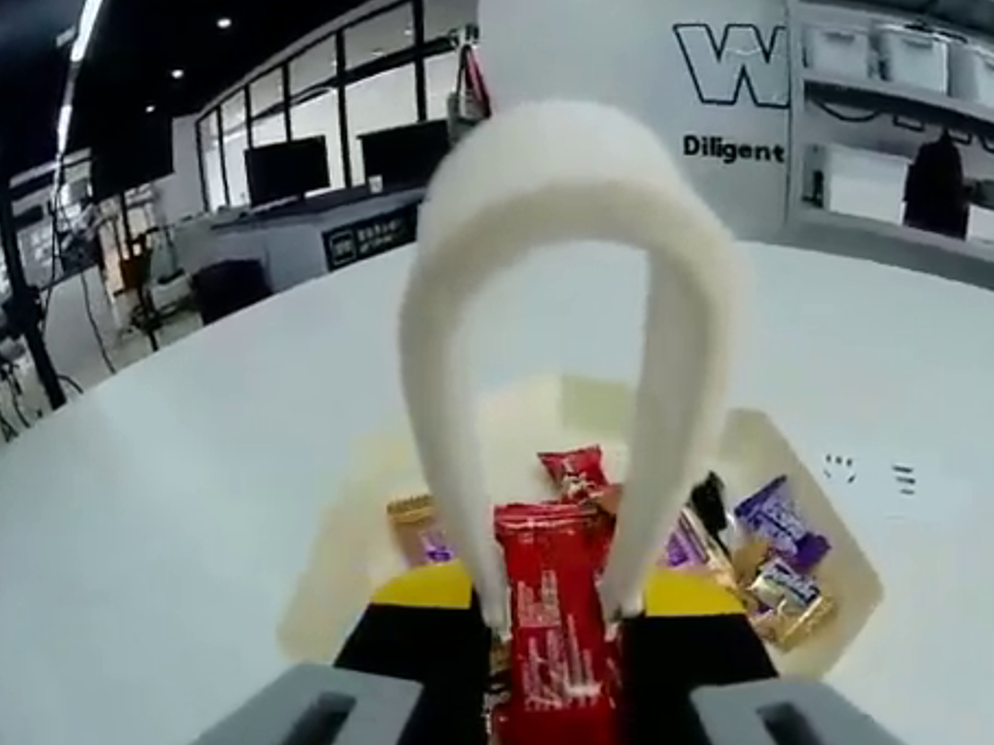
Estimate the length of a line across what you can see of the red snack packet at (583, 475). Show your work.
Physical span ≈ 2.3 cm
Edge pixels: (553, 480), (605, 473)
Span in pixels = sqrt((605 - 553)^2 + (480 - 473)^2) = 52 px
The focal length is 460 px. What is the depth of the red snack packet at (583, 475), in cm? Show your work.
Depth = focal length * physical span / span in pixels = 460 * 2.3 / 52 = 20.3 cm
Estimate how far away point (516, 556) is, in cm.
13.3
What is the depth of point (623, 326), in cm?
39.9
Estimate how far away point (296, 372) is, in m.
0.340
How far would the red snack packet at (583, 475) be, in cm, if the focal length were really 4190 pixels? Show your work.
Depth = focal length * physical span / span in pixels = 4190 * 2.3 / 52 = 185.3 cm
